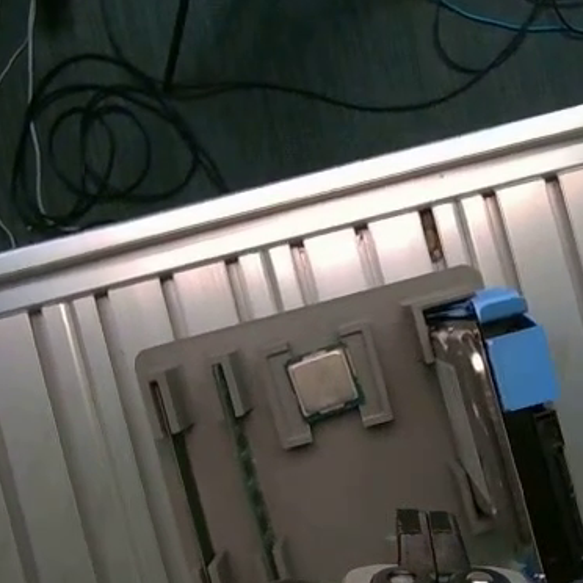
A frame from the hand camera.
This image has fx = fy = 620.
Suppose the processor is dragged straight away from the disk. Which way does it move in the camera's view, right or left?

left

With focus locked on the processor, does the disk sit behind the focus or in front of the focus?

in front of the focus

To guard the processor against a sideways collision with the disk, on which side of the processor should a bumper go, right or left?

right

If a depth cutoff kept only the closer of the disk and the processor, would the disk be kept?

yes

